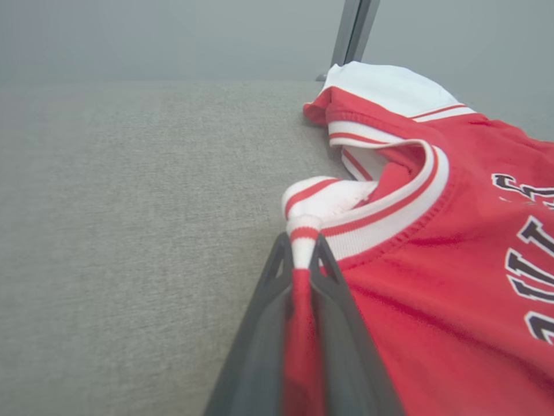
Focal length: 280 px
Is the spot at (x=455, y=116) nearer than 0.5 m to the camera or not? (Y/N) Y
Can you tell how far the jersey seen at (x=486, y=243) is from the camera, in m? 0.130 m
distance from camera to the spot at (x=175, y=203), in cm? 15.7 cm
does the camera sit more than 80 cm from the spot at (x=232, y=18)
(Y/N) N
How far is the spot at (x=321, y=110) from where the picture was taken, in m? 0.202 m
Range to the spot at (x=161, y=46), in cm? 45.7 cm
